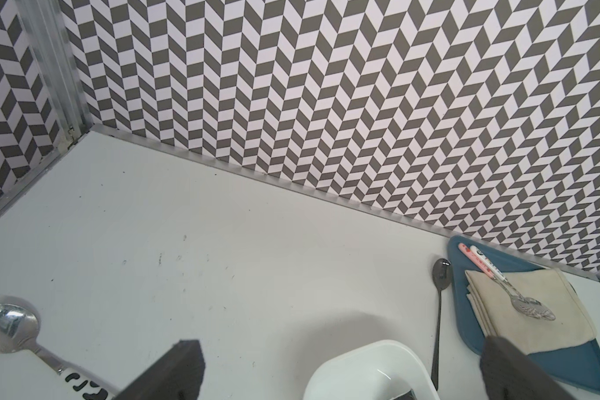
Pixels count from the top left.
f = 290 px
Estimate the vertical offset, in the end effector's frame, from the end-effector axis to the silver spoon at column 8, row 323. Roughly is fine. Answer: Down: 19 centimeters
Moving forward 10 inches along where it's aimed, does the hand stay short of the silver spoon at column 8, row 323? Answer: Nope
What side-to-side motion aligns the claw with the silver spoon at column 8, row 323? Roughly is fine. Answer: Left: 34 centimeters
